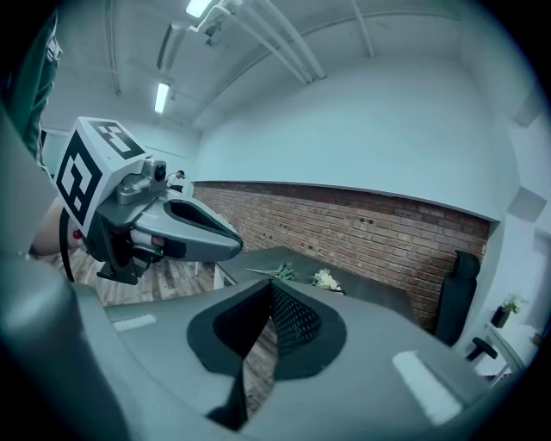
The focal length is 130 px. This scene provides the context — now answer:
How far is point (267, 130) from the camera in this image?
60.64 inches

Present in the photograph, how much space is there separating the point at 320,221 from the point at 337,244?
9.72 inches

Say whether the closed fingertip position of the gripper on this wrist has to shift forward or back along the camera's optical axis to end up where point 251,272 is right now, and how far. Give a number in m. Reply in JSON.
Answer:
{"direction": "forward", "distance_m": 0.606}

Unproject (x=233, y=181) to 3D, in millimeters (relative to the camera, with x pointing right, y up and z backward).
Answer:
(-599, 534, -1974)

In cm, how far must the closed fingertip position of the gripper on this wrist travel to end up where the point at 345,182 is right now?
102.6

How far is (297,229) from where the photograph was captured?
4.267 ft

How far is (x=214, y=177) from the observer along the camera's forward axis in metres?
2.427

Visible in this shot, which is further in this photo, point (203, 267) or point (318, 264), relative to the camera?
point (203, 267)

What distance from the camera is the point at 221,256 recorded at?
0.368 ft

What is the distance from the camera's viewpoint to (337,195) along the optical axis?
1064 mm

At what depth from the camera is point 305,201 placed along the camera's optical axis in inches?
50.00

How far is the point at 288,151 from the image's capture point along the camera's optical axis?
1285 millimetres

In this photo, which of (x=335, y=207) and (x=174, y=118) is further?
(x=174, y=118)

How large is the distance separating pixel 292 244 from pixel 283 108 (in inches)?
65.25

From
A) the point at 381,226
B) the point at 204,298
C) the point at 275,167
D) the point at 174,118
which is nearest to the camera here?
the point at 204,298

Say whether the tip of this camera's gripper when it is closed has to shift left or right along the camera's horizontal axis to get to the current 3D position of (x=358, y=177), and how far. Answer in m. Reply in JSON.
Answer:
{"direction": "right", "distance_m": 0.646}

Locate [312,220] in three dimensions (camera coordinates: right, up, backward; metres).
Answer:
(0.380, -0.053, -1.205)

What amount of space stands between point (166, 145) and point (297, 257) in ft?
15.139

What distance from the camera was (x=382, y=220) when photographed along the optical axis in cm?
81.5

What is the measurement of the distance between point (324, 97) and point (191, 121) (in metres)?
4.046

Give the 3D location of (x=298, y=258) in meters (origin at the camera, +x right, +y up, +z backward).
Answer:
(0.226, -0.373, -1.074)

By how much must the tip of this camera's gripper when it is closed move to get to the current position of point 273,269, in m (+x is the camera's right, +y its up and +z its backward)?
(0.016, -0.294, -0.699)

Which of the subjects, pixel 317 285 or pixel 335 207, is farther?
pixel 335 207

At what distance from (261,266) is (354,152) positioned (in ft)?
3.578

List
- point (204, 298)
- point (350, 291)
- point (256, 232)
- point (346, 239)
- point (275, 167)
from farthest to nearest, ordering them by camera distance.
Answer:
point (256, 232), point (275, 167), point (346, 239), point (350, 291), point (204, 298)

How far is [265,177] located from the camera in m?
1.480

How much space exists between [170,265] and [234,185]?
1602 mm
